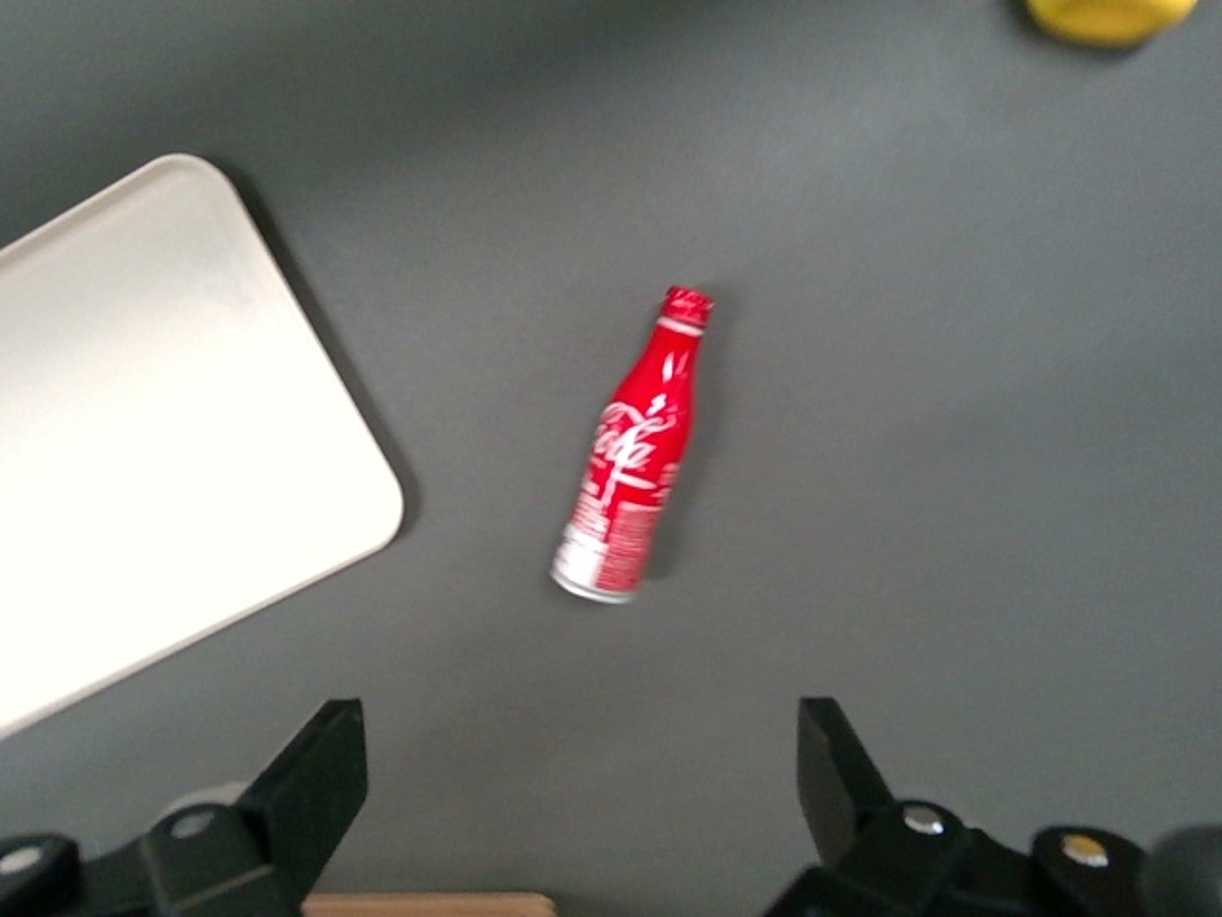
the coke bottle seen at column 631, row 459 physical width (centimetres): 5.0
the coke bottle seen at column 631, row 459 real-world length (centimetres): 18.6
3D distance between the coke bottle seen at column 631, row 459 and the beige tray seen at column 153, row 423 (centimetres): 31.3
